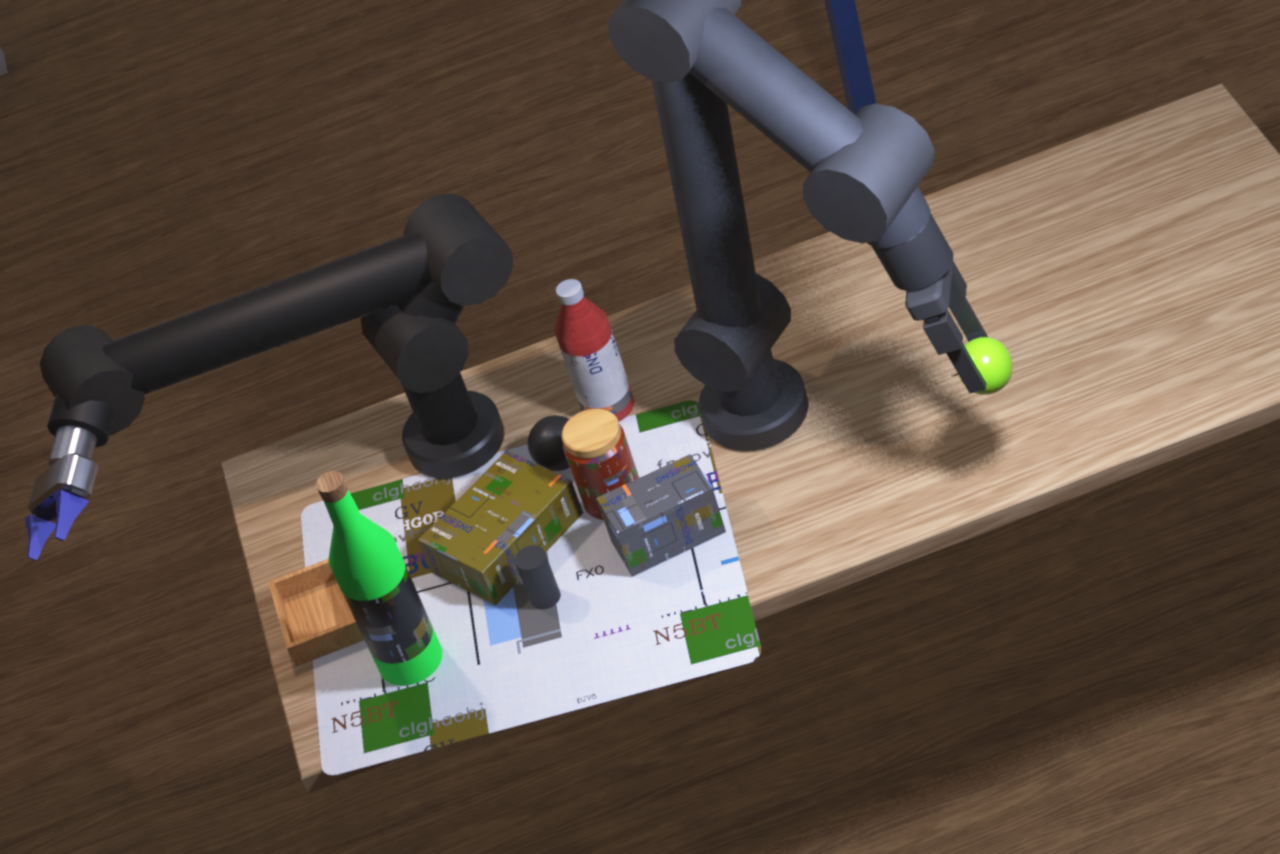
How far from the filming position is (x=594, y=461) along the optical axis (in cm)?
298.9

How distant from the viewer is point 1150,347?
120.53 inches

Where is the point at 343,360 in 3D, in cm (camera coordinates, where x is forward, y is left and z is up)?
(445.7, 50.3, 11.3)

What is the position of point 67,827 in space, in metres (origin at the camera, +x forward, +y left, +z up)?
(3.871, 0.844, -0.590)

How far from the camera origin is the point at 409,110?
4908mm

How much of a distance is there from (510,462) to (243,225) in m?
1.834

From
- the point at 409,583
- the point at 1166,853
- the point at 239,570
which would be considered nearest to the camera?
the point at 409,583

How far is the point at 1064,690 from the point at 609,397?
88.6 centimetres

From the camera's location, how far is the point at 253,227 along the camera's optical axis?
476.8cm

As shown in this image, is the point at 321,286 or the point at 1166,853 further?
the point at 1166,853

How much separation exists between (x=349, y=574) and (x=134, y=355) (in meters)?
0.427

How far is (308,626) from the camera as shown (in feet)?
10.014

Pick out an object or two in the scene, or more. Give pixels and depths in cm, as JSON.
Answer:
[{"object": "bottle", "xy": [591, 353], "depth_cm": 309.2}]

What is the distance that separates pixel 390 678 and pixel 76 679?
1.273 metres

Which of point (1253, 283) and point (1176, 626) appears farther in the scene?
point (1176, 626)

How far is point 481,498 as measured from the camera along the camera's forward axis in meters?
3.054

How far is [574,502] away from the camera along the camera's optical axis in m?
3.061

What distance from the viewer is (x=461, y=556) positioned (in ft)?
9.829
